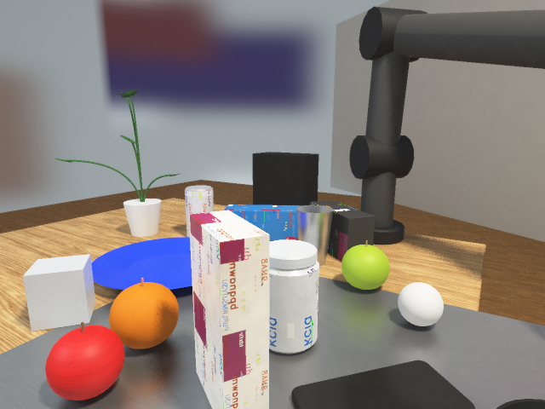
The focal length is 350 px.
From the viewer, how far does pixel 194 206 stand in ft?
2.677

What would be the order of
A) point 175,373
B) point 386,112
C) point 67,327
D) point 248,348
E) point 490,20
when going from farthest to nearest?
1. point 386,112
2. point 490,20
3. point 67,327
4. point 175,373
5. point 248,348

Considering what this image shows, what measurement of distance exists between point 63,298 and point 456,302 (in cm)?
55.9

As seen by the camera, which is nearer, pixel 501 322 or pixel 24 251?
pixel 501 322

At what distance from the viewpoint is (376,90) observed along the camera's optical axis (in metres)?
0.763

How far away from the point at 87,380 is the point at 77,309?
0.576ft

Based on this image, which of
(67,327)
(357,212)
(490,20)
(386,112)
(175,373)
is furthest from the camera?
(386,112)

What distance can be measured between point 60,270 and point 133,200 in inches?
17.73

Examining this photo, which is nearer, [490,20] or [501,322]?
[501,322]

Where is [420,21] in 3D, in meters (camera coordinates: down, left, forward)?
(-0.341, -0.276, 0.657)

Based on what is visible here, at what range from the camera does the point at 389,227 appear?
0.816 meters

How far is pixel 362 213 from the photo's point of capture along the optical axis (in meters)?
0.701

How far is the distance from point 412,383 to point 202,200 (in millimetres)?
584

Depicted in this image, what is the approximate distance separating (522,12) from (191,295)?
2.159ft

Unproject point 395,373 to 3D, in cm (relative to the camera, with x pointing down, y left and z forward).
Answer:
(17.6, -12.8, 36.7)

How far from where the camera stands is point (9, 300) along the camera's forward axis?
0.539m

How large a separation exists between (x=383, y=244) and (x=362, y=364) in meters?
0.446

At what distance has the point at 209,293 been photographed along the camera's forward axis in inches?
11.90

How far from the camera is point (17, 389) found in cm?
35.4

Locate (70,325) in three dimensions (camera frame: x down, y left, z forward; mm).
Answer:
(160, 269, 468)

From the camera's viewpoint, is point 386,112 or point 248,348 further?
point 386,112

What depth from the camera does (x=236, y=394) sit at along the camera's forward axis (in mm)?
294

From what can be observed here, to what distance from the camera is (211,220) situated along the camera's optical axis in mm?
321
